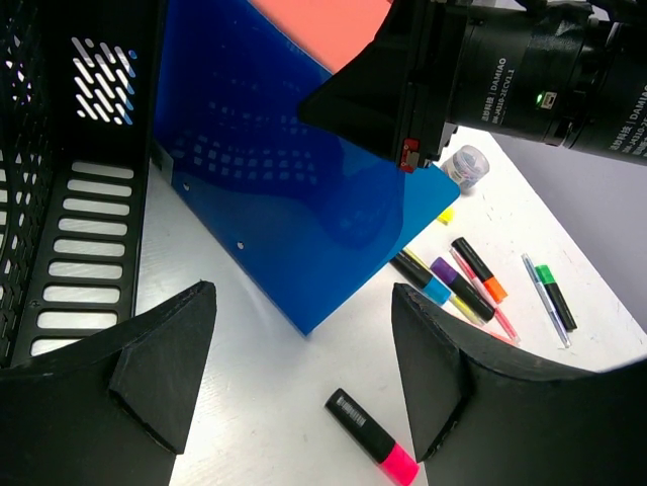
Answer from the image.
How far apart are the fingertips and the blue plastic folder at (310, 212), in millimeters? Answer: Roughly 183 mm.
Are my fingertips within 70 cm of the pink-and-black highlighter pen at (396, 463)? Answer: yes
